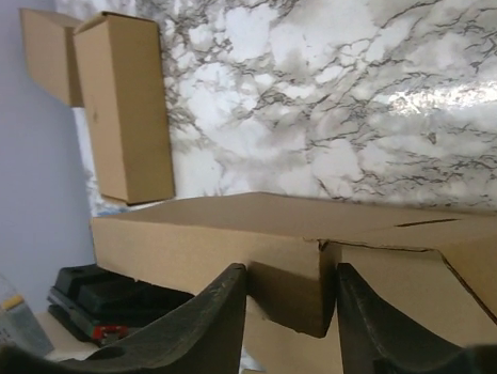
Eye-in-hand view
<question>To keep a napkin apart from the box at [117, 46], which side of the photo, left or right, should it be placed on?</question>
<answer>right</answer>
<question>A card covers exactly one half of the image, right or left. Which half must it be if the box at [117, 46] is hidden?</question>
<answer>left</answer>
